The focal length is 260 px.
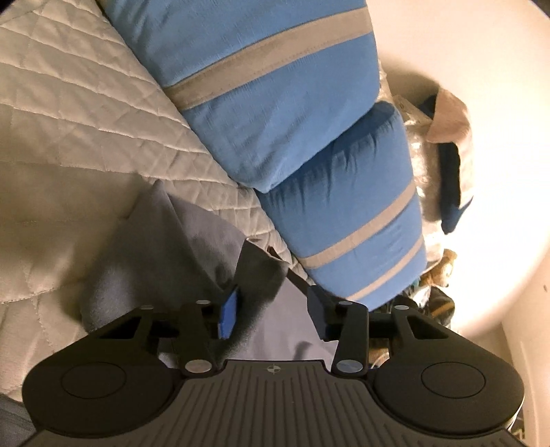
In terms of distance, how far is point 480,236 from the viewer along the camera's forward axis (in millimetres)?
852

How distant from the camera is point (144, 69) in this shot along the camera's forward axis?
234 millimetres

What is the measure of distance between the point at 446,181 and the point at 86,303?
742 millimetres

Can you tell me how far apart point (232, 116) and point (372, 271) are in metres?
0.487

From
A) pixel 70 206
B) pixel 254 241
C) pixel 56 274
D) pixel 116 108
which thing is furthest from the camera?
pixel 254 241

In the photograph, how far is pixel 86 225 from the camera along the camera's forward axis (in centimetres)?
14.1

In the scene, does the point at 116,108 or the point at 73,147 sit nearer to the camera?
the point at 73,147

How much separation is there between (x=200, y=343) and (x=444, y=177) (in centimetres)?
70.1

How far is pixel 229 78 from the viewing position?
10.13 inches

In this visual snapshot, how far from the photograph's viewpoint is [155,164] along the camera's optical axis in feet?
0.757

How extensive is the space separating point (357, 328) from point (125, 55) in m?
0.328

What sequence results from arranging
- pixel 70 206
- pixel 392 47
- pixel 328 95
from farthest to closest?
pixel 392 47
pixel 328 95
pixel 70 206

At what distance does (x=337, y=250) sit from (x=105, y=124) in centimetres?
46.8

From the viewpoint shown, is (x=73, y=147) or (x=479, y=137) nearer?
(x=73, y=147)

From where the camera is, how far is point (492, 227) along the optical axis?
2.707 ft

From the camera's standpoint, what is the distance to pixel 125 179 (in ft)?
0.619

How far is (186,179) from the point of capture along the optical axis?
27.2 centimetres

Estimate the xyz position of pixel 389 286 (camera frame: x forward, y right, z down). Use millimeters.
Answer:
(656, 321, 163)

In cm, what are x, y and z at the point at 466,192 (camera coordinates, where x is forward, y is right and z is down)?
(54.2, 51.5, -9.8)

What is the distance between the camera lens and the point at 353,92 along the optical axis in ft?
1.109

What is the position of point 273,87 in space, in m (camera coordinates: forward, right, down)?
(0.279, -0.001, -0.172)

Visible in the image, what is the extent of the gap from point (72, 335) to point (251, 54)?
12.06 inches

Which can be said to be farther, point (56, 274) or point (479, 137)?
point (479, 137)
